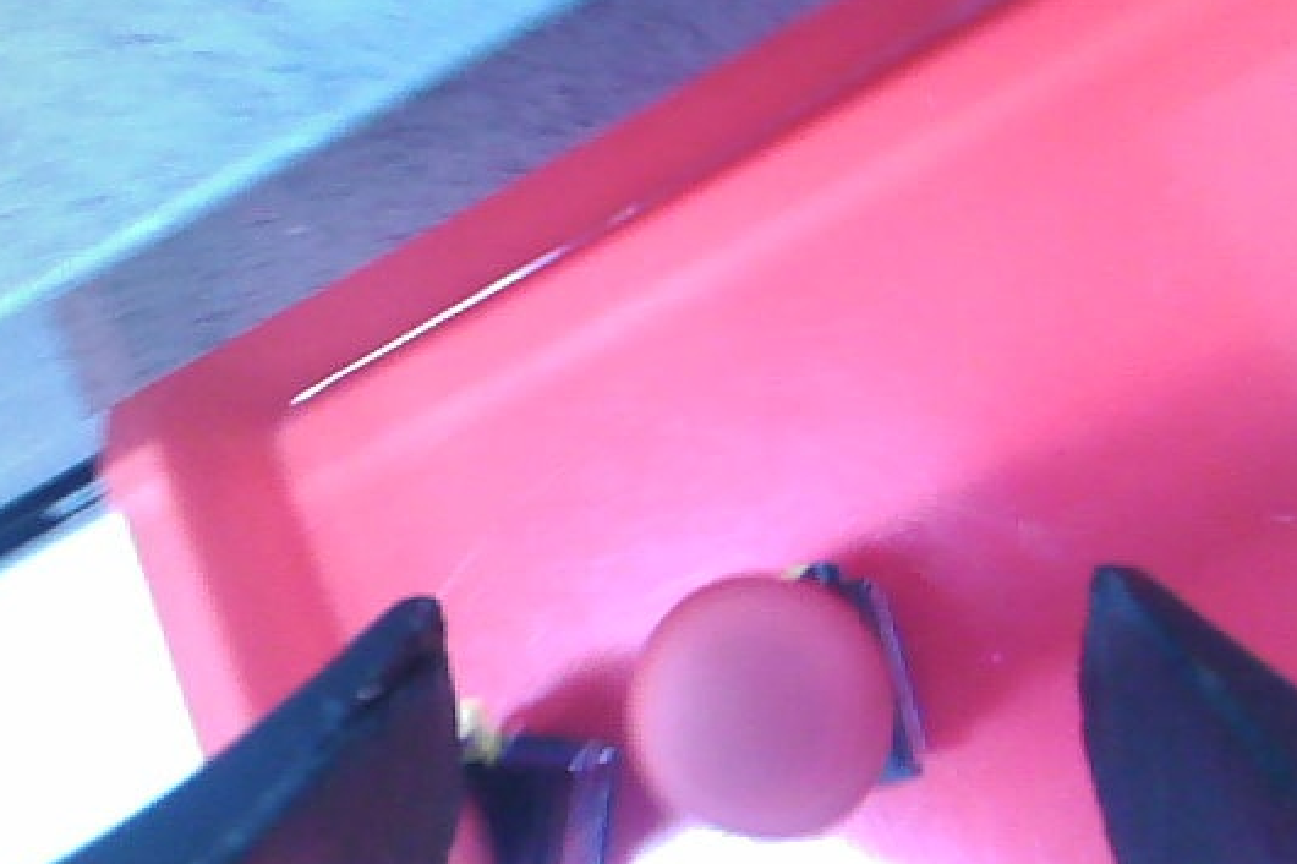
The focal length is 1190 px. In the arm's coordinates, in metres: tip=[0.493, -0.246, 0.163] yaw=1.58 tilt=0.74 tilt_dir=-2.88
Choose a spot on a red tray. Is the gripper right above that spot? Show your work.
Red tray: at (1156, 280)
Going straight down, the gripper lands at: (864, 710)
Error right in the image ≈ 0.055 m
Error up in the image ≈ 0.087 m
Image right, in the arm's axes = (cos(yaw), sin(yaw)) = (cos(1.58), sin(1.58)) = (-0.009, 1.000)
Image up, in the arm's axes = (-sin(yaw), cos(yaw)) = (-1.000, -0.009)
Move = error right × image right + error up × image up = 0.055 × (-0.009, 1.000) + 0.087 × (-1.000, -0.009) = (-0.087, 0.054) m
Goal = tip + move = (0.493, -0.246) + (-0.087, 0.054) = (0.406, -0.192) m
Distance to move = √((-0.087)² + 0.054²) = 0.102 m
Lined up (within 0.02 m)? 0.102 ≥ 0.02, so no
